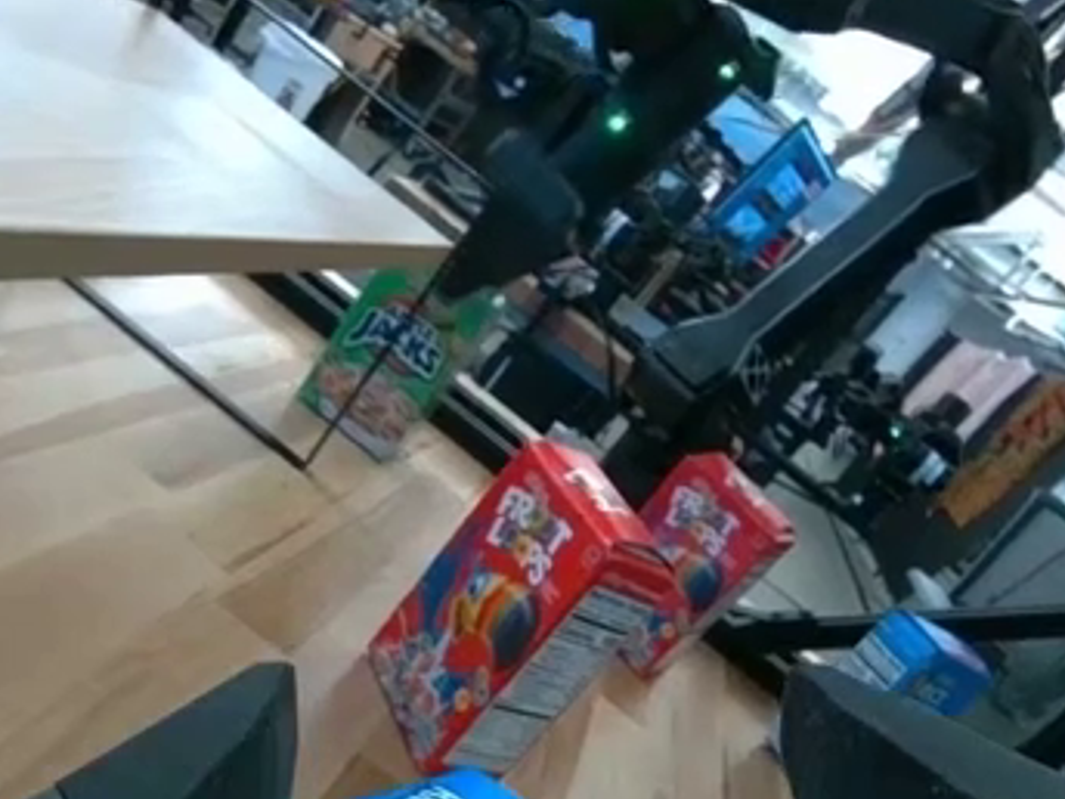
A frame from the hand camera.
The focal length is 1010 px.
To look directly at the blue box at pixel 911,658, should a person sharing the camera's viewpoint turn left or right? right
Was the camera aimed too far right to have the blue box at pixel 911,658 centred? no
